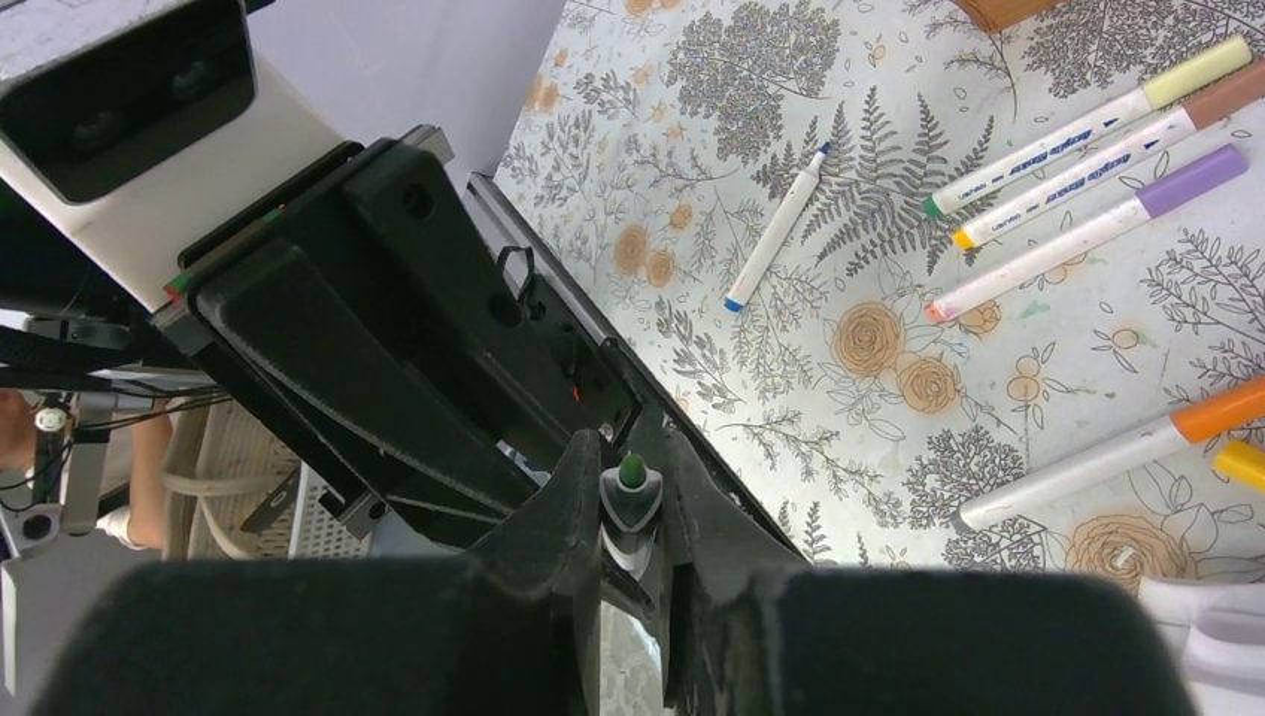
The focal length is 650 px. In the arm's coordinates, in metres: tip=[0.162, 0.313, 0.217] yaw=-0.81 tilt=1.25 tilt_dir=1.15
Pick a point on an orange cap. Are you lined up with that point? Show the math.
Orange cap: at (1231, 409)
Where the gripper would land if lowered straight down: (1000, 463)
Gap right in the image ~ 0.080 m
Gap up in the image ~ 0.017 m
Image right, in the arm's axes = (cos(yaw), sin(yaw)) = (cos(-0.81), sin(-0.81)) = (0.689, -0.724)
Image up, in the arm's axes = (-sin(yaw), cos(yaw)) = (0.724, 0.689)
Move = gap right * image right + gap up * image up = 0.080 * (0.689, -0.724) + 0.017 * (0.724, 0.689) = (0.067, -0.046) m
New position = tip + move = (0.162, 0.313) + (0.067, -0.046) = (0.229, 0.267) m
Length of the move = sqrt(0.067**2 + (-0.046)**2) = 0.081 m
Lined up (within 0.02 m)? 0.081 >= 0.02, so no
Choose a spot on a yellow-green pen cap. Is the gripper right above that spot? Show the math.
Yellow-green pen cap: at (1226, 55)
Where the gripper would land if lowered straight down: (1000, 463)
Gap right in the image ~ 0.094 m
Gap up in the image ~ 0.147 m
Image right, in the arm's axes = (cos(yaw), sin(yaw)) = (cos(-0.81), sin(-0.81)) = (0.689, -0.724)
Image up, in the arm's axes = (-sin(yaw), cos(yaw)) = (0.724, 0.689)
Move = gap right * image right + gap up * image up = 0.094 * (0.689, -0.724) + 0.147 * (0.724, 0.689) = (0.171, 0.033) m
New position = tip + move = (0.162, 0.313) + (0.171, 0.033) = (0.333, 0.346) m
Length of the move = sqrt(0.171**2 + 0.033**2) = 0.174 m
Lined up (within 0.02 m)? 0.174 >= 0.02, so no
